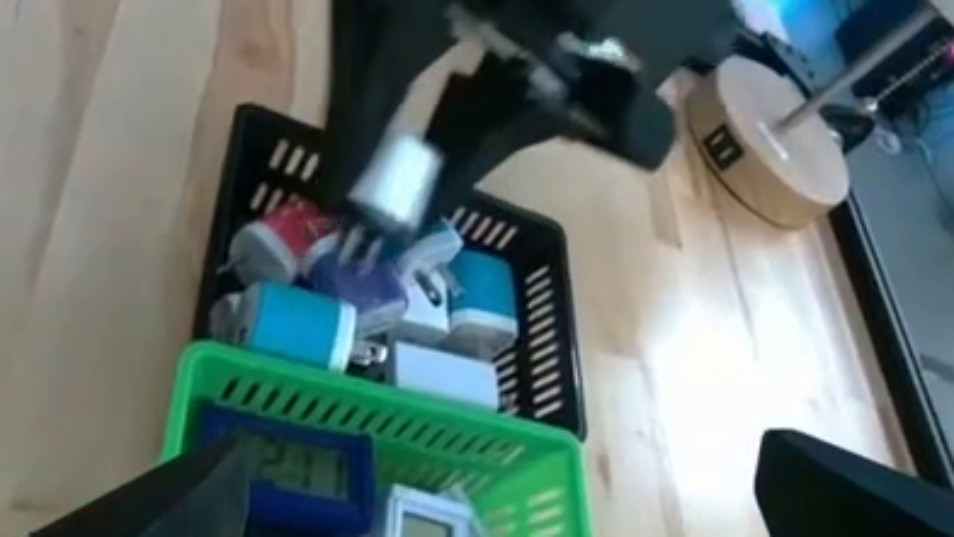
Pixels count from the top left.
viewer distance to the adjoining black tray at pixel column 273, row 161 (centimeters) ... 32.3
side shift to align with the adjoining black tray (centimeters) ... left 8.3
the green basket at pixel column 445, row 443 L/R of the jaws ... left
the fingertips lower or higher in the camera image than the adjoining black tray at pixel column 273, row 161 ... lower
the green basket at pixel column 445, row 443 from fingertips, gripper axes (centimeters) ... left 1.2; down 8.2; forward 16.6
